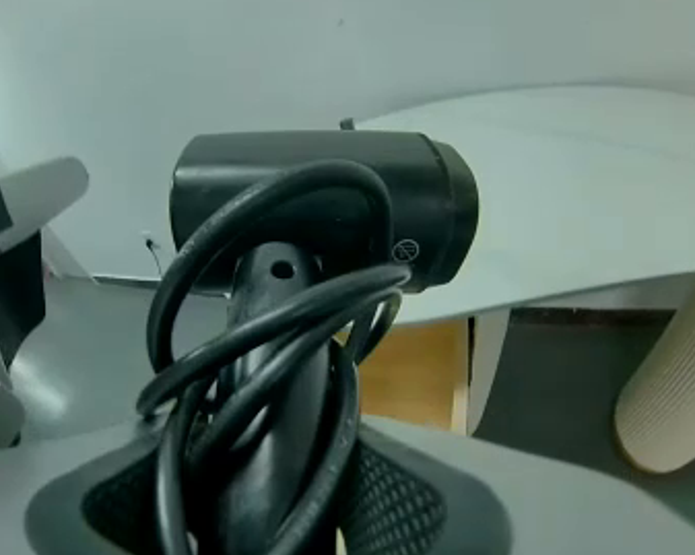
Q1. In terms of distance from the camera, does the surface at <372, 192> exceed the surface at <244, 31>? Answer yes or no.
A1. no

Q2. Give me the depth of the surface at <159, 428>. Measure in centimeters.
A2. 7.8cm

Q3. How far away from the viewer does the surface at <351, 184> sit? Measure in centimeters.
A3. 9.9cm

Q4. Any idea how far the surface at <159, 428> is from the surface at <207, 397>? Measure in centimeters.
A4. 1.8cm

Q5. the depth at the surface at <302, 300>? Measure in centimeters.
A5. 8.7cm

Q6. Find the depth of the surface at <207, 397>. Measure in centimeters.
A6. 8.9cm

Q7. Is the surface at <168, 483> less than 10cm from the camera? Answer yes or no.
A7. yes

Q8. Checking: how far is the surface at <244, 31> from the surface at <302, 300>? Measure in centimeters.
A8. 83.7cm

